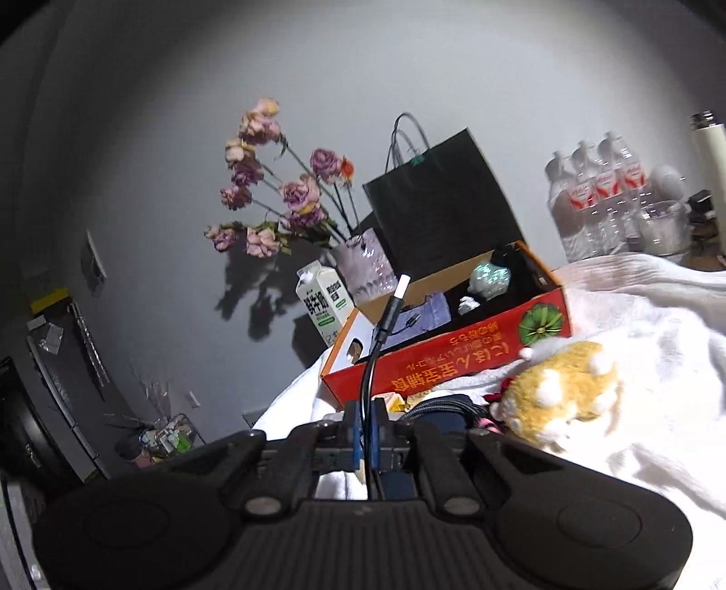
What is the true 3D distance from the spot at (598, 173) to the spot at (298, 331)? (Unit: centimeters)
About 91 cm.
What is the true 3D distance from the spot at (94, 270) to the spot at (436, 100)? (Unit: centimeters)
About 207 cm.
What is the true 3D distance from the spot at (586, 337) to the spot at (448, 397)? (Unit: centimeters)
About 18 cm.
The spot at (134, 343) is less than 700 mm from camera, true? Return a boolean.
False
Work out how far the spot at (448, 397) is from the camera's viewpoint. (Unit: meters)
It's 0.32 m away.
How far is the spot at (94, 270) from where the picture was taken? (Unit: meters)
Depth: 1.57 m.
